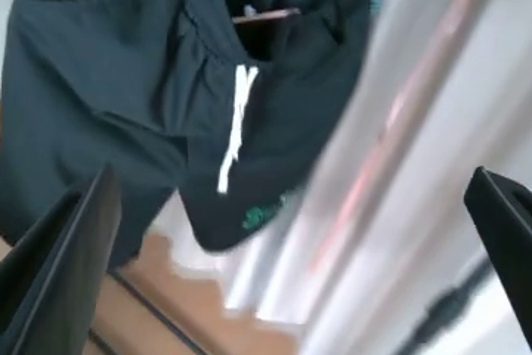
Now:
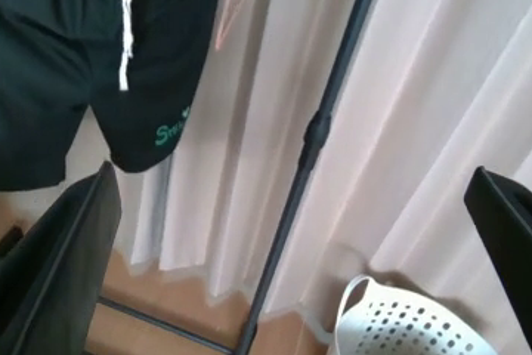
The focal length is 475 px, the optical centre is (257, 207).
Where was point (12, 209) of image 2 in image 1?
hidden
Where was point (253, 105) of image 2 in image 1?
[386, 208]
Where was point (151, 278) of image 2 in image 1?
[243, 323]
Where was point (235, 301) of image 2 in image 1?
out of view
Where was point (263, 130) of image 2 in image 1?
[392, 234]
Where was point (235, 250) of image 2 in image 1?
[333, 335]
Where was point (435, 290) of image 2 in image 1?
out of view
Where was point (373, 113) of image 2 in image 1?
out of view
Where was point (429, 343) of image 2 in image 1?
out of view
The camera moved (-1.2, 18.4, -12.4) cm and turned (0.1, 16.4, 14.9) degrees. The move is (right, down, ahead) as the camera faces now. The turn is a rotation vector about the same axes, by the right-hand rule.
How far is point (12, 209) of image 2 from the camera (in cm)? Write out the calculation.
In image 1: hidden, so can't triangulate
Depth ~ 149.0 cm
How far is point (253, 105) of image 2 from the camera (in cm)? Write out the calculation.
In image 1: (386, 208)
Lens distortion: small
With the camera's turn undone = (386, 208) rotated by (-0.1, -16.4, -14.9) degrees = (245, 194)
Disparity in y = 194 - 105 = 89 px
Pixels from centre = 194 - 207 = -13 px
Depth = (focal length * move down - pixels from centre * move ahead) / disparity = (475 * 18.4 - (-13) * (-12.4)) / 89 = (8740 - 161.2) / 89 = 8578.8 / 89 = 96.4 cm
